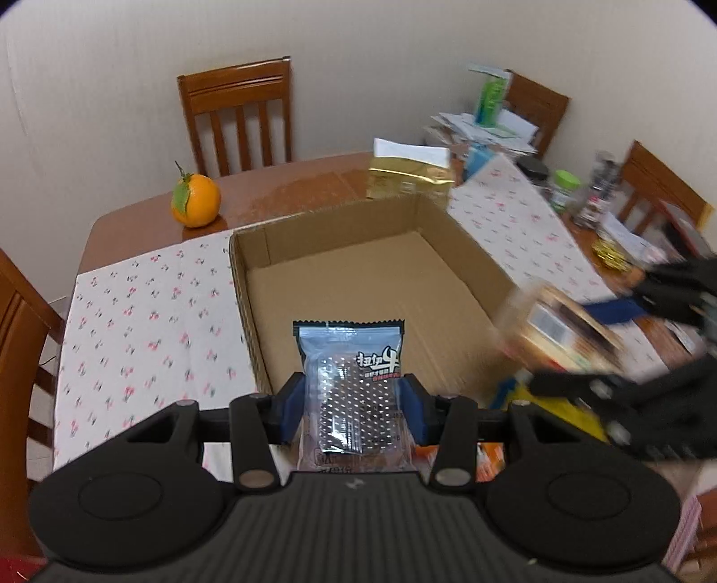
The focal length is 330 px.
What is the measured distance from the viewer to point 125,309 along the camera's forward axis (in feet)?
1.166

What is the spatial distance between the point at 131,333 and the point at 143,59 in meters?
0.999

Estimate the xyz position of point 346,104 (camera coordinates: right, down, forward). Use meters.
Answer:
(-0.032, -0.766, 1.143)

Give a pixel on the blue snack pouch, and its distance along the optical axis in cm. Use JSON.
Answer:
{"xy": [351, 372], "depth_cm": 15.2}

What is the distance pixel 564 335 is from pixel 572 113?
137.2 centimetres

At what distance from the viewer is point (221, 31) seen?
2.488ft

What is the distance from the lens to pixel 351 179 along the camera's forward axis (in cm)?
56.8

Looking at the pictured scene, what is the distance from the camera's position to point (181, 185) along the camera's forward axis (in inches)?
16.29

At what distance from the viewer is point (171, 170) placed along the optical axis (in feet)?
3.457

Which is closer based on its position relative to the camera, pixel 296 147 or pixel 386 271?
pixel 386 271

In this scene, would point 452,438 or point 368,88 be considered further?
point 368,88

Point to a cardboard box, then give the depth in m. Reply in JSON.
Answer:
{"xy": [470, 251], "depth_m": 0.355}

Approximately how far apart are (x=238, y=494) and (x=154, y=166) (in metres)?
1.313

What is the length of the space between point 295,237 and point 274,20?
97.2 cm

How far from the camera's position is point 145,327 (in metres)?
0.340

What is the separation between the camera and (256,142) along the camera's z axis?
1.086 m

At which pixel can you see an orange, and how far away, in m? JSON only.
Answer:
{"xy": [195, 200], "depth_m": 0.422}

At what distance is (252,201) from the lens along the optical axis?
51.3cm

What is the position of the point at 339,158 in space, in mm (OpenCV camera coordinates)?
(-30, -282, 620)

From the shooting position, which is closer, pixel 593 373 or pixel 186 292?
pixel 593 373

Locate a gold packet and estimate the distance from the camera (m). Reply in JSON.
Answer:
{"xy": [410, 179], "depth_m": 0.480}
